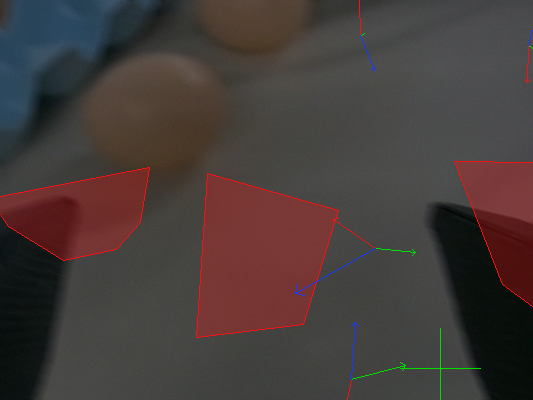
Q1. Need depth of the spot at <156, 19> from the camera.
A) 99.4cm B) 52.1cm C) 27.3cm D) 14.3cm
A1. C)

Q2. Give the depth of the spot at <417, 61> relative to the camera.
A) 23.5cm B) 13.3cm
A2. A)

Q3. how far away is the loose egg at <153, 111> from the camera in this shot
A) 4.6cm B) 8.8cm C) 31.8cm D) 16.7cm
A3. D)

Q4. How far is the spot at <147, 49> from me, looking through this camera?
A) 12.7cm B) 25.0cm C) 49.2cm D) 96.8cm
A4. B)

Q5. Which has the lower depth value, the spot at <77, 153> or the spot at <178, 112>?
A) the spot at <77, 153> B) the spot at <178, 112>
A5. B)

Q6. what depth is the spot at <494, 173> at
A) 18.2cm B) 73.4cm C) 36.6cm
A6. A)

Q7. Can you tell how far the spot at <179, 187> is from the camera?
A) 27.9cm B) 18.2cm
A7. B)

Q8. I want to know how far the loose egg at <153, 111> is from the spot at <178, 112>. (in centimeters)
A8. 0.8cm

